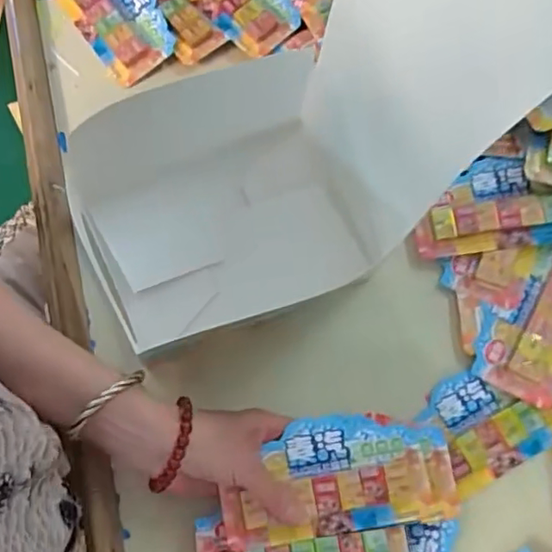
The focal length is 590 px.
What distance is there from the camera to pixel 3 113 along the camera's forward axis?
125.0 centimetres

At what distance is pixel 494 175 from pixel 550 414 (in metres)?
0.197

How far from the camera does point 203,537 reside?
408 millimetres

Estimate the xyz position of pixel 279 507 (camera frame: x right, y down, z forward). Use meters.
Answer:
(0.000, 0.156, 0.392)

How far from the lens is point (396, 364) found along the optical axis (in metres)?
0.476

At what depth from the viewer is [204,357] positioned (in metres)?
0.468

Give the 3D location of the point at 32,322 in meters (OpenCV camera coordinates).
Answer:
(-0.160, 0.031, 0.372)

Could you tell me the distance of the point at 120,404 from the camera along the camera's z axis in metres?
0.373

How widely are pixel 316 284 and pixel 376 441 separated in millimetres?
130

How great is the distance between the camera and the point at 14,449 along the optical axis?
0.296m

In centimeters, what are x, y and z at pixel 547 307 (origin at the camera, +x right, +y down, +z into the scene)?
(20.8, 2.6, 47.4)

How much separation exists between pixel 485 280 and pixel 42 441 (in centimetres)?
35.6

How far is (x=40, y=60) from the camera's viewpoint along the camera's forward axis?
0.527 meters

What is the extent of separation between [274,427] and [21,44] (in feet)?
1.303

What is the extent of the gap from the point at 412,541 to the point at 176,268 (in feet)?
0.888

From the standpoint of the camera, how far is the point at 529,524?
1.468 feet

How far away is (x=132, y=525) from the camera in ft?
1.385

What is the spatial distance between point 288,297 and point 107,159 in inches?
7.00
